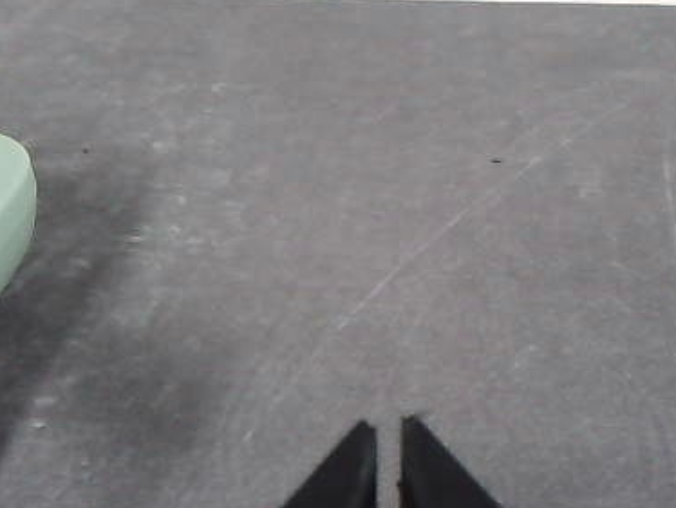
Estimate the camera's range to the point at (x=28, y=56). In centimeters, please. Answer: 56.0
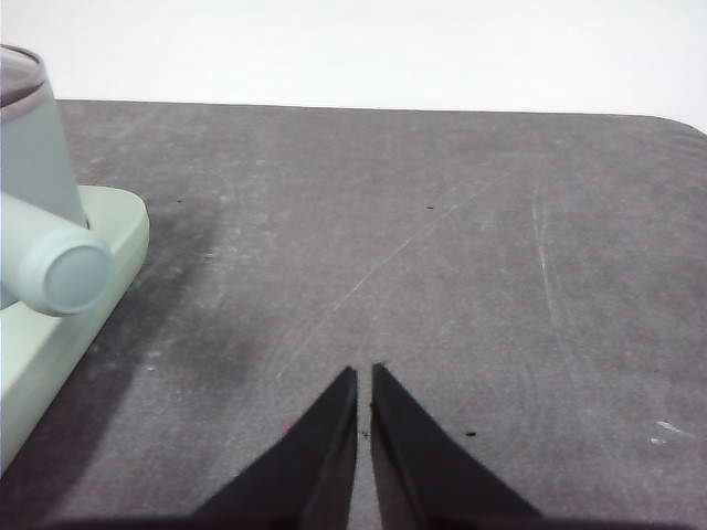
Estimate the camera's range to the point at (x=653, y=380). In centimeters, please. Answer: 28.3
